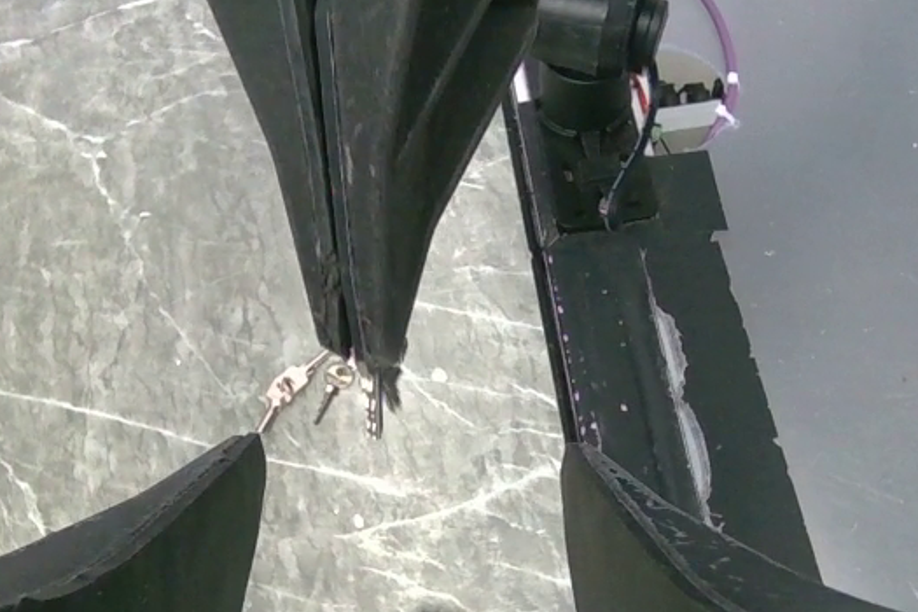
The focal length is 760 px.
| claw tip to the tiny thin silver-metal key near <340, 385> distance | 35.7cm |
